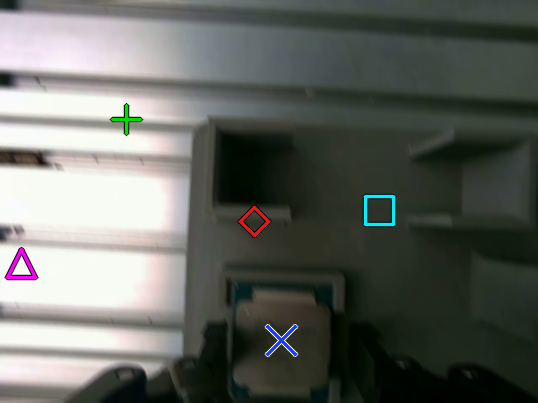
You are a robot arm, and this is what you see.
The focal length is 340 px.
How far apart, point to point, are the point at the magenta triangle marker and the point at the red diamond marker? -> 12.3 cm
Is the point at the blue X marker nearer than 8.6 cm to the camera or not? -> No
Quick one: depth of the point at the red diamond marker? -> 16.4 cm
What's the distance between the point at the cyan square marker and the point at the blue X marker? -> 7.7 cm
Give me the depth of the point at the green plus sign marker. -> 17.2 cm
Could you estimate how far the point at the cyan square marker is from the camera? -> 16.5 cm
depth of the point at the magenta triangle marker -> 17.0 cm
